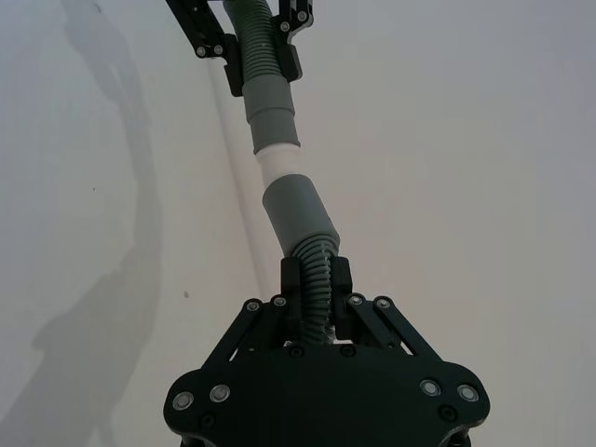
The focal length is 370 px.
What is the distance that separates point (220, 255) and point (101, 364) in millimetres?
148

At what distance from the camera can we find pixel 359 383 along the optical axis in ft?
0.34

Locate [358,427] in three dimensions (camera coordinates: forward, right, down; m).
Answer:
(0.091, 0.015, 0.052)

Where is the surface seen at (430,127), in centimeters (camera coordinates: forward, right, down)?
(49.4, 17.7, -13.1)

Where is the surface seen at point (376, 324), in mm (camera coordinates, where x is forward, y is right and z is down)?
(140, 29, 39)

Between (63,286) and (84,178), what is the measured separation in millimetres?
69

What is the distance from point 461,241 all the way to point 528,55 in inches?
11.11

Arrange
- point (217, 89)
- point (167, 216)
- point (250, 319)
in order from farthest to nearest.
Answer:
1. point (217, 89)
2. point (167, 216)
3. point (250, 319)

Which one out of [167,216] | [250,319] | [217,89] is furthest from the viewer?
[217,89]

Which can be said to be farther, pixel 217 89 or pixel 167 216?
pixel 217 89

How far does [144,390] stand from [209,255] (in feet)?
0.41

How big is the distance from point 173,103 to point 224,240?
136 millimetres

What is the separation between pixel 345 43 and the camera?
51.9cm

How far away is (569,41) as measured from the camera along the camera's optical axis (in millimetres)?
506

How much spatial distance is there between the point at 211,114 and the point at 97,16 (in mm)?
143

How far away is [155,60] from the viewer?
33.0 cm

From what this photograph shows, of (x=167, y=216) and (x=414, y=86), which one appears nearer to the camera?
(x=167, y=216)

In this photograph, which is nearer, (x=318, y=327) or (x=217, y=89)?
(x=318, y=327)

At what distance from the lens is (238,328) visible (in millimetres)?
140

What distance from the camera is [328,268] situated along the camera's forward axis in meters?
0.17

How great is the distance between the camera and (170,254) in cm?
27.8

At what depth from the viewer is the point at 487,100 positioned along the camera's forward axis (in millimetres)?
501

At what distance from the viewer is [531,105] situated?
1.632ft
